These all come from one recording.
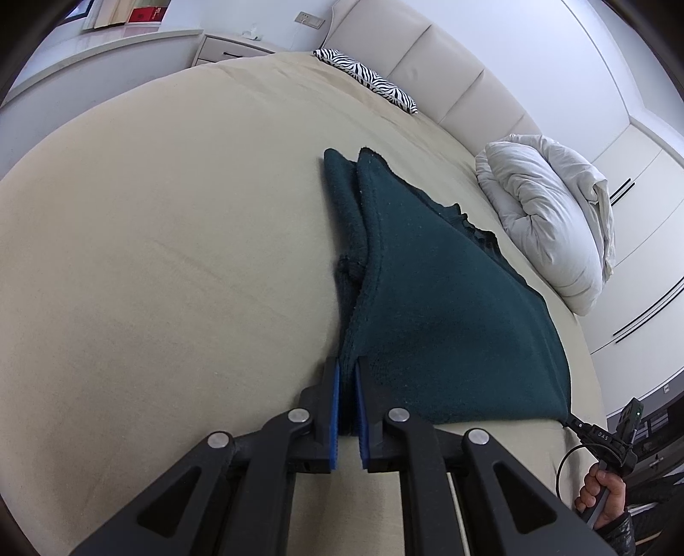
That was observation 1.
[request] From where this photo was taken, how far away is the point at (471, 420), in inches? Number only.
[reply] 6.1
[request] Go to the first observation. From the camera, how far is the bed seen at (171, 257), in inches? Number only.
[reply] 3.8
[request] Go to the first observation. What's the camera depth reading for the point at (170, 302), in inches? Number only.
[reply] 3.4
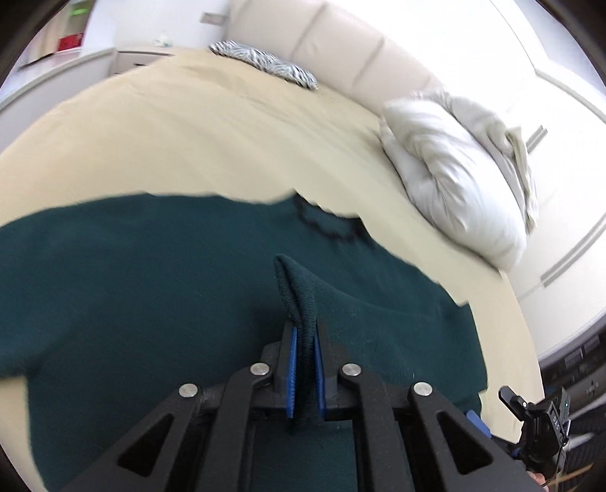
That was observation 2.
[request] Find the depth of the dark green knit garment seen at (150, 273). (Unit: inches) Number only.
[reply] 5.1
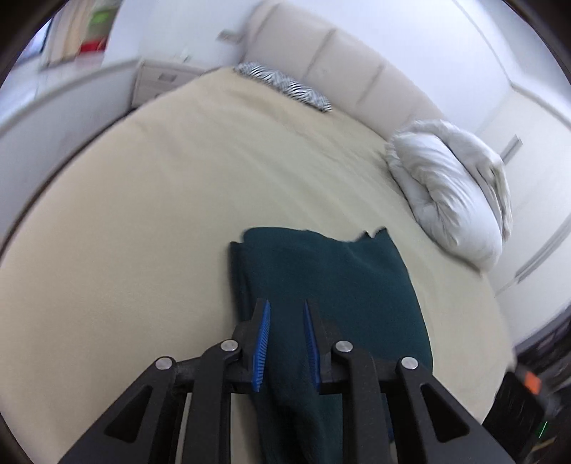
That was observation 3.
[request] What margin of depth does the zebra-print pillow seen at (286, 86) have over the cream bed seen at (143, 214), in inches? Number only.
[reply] 30.4
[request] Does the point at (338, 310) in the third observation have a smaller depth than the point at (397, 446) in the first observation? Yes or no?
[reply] No.
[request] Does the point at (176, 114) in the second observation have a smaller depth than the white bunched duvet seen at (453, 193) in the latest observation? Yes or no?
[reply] Yes.
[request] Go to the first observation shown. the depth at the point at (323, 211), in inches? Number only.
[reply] 6.9
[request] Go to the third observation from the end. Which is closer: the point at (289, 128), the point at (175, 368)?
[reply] point at (175, 368)
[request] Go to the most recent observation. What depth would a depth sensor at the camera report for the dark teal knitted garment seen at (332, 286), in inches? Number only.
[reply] 8.4
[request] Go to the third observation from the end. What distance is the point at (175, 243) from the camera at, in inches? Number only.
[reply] 3.9
